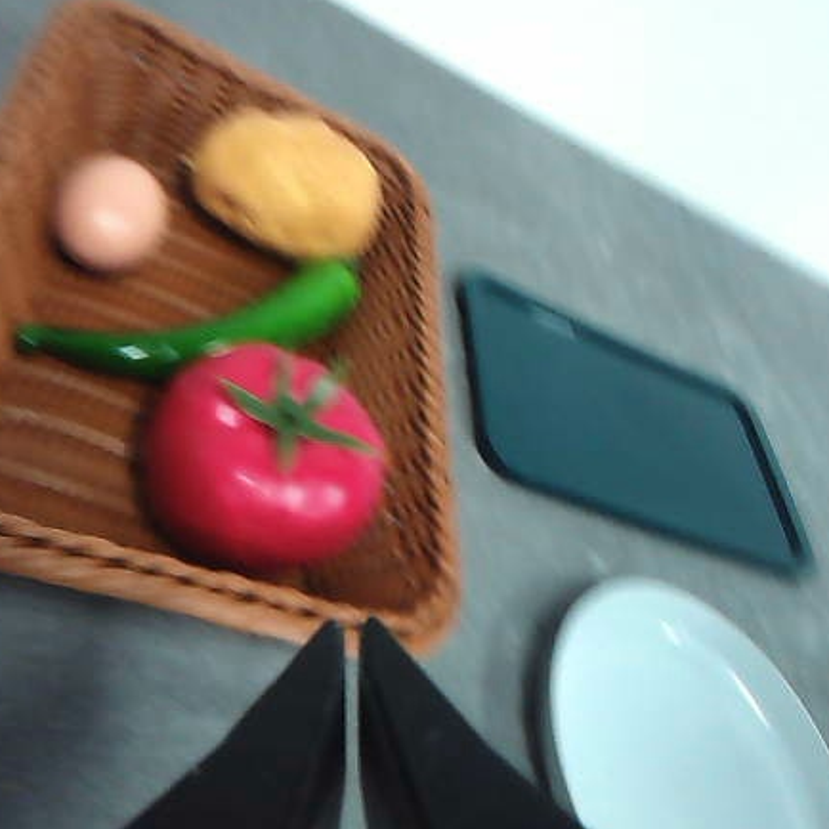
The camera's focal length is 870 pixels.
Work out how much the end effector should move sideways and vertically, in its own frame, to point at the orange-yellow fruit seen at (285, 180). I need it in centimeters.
Shift 3.1 cm left and 4.3 cm up.
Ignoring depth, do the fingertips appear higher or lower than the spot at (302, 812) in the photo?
In the photo, the fingertips appear higher than the spot at (302, 812).
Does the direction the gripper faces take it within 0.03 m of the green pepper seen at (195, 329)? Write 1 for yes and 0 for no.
0
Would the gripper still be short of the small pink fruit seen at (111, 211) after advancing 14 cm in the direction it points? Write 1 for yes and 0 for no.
1
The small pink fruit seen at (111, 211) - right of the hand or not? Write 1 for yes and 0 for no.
0
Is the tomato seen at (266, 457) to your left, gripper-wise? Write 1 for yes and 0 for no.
1
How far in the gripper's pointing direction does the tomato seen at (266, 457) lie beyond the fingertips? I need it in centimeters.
Approximately 14.9 cm.
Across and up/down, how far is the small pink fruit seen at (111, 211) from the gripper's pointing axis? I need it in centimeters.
Move the gripper 9.6 cm left and 3.4 cm up.
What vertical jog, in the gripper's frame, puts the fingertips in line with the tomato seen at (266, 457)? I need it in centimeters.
The up/down offset of the tomato seen at (266, 457) from the tool axis, in the tool frame, is 3.1 cm down.
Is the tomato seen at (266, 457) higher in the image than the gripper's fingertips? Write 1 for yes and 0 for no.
1.
